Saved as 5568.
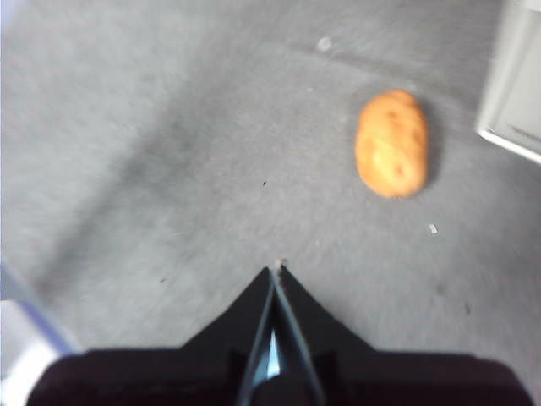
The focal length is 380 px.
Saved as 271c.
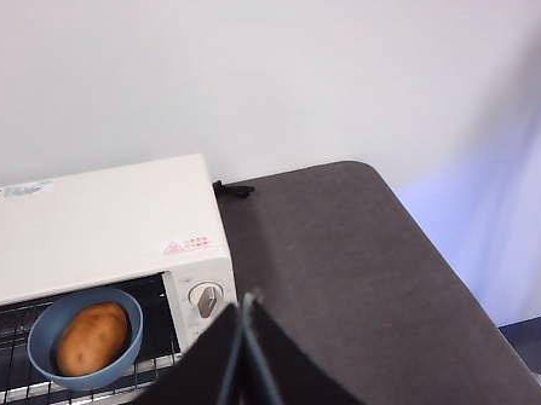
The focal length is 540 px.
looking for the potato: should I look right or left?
left

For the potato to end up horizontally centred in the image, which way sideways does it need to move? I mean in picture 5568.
left

